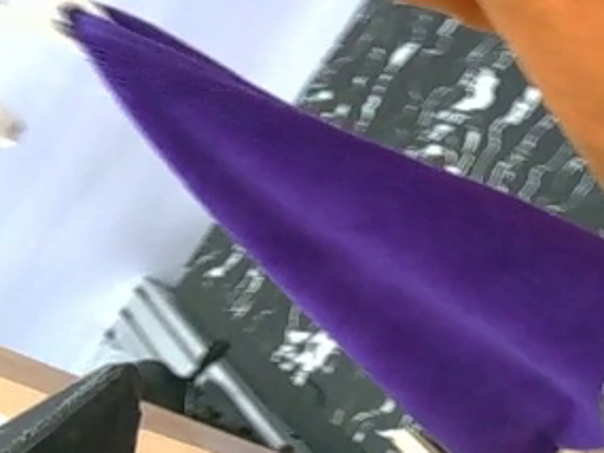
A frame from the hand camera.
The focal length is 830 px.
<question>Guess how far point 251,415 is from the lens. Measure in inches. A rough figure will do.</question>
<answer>It's 28 in away.</answer>
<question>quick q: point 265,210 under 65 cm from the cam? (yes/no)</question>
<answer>Yes</answer>
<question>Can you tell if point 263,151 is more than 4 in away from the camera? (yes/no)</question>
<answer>Yes</answer>
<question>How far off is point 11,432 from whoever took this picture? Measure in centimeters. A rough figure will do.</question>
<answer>Close to 11 cm.</answer>
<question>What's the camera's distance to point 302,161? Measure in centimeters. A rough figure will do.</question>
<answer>I'd estimate 26 cm.</answer>
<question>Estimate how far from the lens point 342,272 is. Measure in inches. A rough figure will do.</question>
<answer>About 12 in.</answer>
